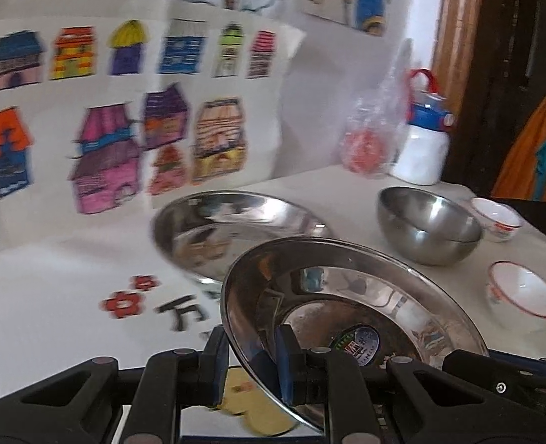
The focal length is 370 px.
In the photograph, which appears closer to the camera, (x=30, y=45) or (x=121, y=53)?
(x=30, y=45)

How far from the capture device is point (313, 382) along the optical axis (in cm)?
9.7

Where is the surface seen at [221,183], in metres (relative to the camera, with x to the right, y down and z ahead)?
(-0.064, -0.049, 0.464)

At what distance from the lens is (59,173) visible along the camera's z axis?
0.311m

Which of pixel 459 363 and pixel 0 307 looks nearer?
pixel 459 363

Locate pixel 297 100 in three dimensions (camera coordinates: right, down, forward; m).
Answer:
(0.036, -0.174, 0.516)

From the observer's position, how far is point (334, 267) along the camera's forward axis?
8.42 inches

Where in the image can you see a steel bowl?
(428, 222)

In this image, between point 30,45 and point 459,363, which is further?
point 30,45

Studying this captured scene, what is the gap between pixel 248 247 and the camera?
0.347 metres

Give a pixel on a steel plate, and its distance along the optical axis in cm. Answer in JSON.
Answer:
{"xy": [348, 301], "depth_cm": 20.6}

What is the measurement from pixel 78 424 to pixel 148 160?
1.148 ft

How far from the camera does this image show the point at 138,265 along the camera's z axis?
0.310 metres

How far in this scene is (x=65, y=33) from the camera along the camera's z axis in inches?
10.12

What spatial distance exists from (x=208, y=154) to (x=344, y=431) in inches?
15.79

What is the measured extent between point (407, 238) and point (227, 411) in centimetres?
24.6

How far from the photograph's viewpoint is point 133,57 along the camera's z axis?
0.315m

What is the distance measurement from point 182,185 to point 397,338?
308 mm

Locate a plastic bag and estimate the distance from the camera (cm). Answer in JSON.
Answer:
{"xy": [368, 136], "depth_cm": 57.4}

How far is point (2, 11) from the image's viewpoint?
0.205m
